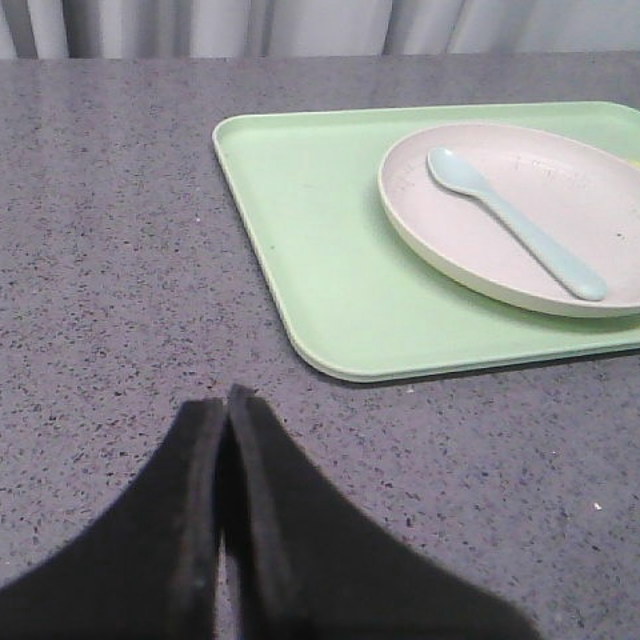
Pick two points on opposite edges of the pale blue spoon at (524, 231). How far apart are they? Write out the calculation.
Physical span ≈ 15.4 cm
Opposite edges: (428, 153), (604, 296)
Span in the image = √((604 - 428)² + (296 - 153)²) = 227 px
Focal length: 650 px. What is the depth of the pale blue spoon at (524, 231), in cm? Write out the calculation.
Distance = focal length × physical span / span in the image = 650 × 15.4 / 227 = 44.1 cm
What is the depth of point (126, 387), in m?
0.316
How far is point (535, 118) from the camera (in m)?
0.557
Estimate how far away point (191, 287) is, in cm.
37.3
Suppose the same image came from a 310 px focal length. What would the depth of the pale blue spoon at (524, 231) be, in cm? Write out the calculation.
Distance = focal length × physical span / span in the image = 310 × 15.4 / 227 = 21.0 cm
